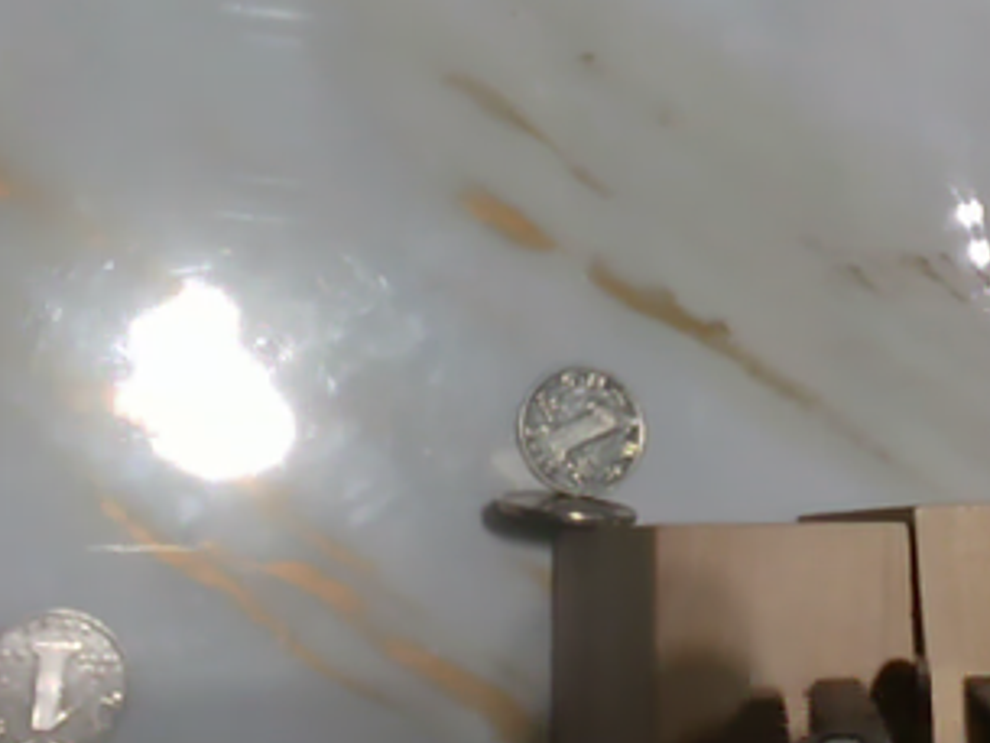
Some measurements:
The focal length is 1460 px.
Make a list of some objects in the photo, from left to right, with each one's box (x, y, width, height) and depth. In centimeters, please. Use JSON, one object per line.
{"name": "silver coin", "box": [493, 490, 143, 39], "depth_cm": 26.3}
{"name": "silver coin", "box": [516, 367, 130, 129], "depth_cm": 27.8}

